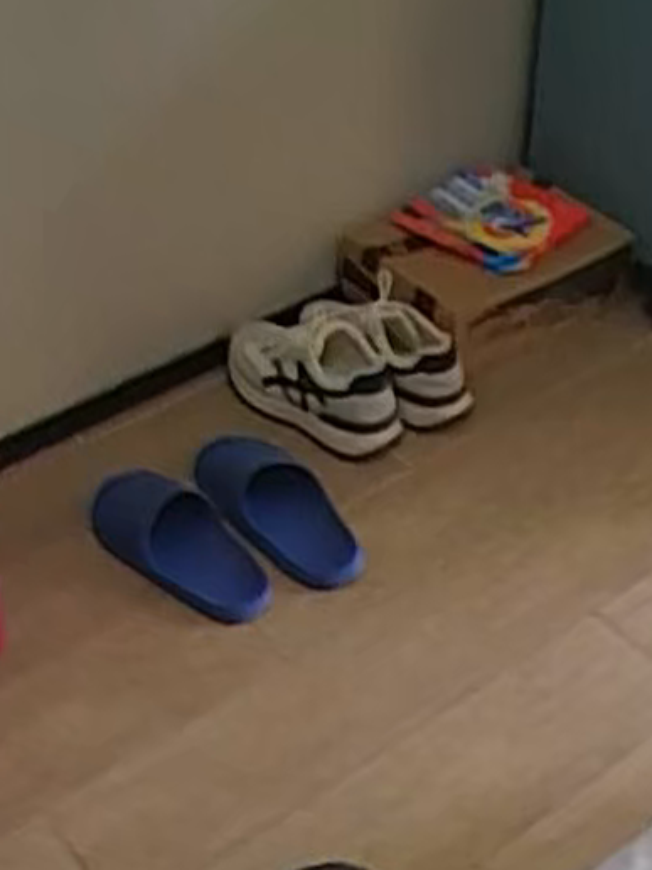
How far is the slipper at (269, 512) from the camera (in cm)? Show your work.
Edge pixels: (213, 440), (354, 581)
Actual size across the view ≈ 23.1 cm
Size in the image = sqrt((354 - 213)^2 + (581 - 440)^2) = 199 px
Focal length ≈ 1320 px
Depth = focal length * actual size / size in the image = 1320 * 23.1 / 199 = 153.2 cm
